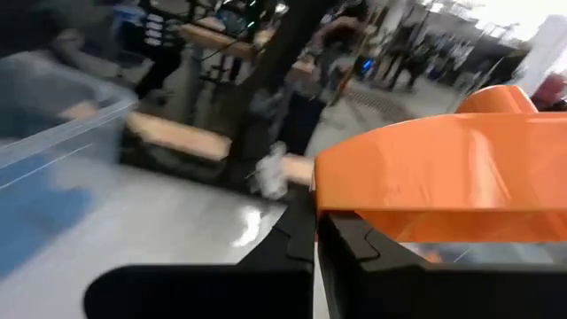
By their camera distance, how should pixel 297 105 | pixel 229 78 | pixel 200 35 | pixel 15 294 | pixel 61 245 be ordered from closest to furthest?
pixel 15 294 → pixel 61 245 → pixel 200 35 → pixel 297 105 → pixel 229 78

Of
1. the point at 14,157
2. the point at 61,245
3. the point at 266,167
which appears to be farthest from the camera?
the point at 266,167

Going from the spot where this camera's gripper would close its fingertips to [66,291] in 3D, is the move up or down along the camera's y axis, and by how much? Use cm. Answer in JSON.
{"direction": "down", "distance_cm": 11.4}

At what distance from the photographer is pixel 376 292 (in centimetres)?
4.9

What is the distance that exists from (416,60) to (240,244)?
481.5 cm

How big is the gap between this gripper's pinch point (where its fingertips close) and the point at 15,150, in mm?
267

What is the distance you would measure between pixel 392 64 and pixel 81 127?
16.086 ft

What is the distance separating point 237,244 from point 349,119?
3.355 m

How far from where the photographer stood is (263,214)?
47.3cm

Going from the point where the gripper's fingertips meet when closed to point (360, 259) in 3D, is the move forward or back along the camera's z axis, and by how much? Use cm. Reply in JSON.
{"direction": "back", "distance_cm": 5.0}

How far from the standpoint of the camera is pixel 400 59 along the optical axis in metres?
4.489

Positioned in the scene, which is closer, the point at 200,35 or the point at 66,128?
the point at 66,128

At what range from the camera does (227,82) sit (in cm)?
284.3

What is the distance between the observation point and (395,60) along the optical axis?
4.522 meters

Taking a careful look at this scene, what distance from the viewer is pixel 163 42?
5.622 feet

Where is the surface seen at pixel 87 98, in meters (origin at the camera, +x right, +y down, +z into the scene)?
(-0.256, -0.078, 0.375)

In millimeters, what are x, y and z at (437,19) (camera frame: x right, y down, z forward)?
(2222, -2000, 4097)

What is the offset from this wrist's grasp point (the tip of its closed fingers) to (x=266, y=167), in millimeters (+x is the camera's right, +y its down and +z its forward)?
(-41, -1, 430)

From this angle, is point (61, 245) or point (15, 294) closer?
point (15, 294)

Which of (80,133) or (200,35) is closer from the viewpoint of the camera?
(80,133)

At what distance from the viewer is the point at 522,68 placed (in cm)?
305.6

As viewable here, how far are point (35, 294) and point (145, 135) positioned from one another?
1.017 feet

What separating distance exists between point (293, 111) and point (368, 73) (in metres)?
3.092

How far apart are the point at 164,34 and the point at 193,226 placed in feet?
5.363

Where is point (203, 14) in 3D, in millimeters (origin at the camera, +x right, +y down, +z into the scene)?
(-457, -832, 1658)

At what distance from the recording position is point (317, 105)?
212.5 cm

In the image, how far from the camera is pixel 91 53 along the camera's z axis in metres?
0.237
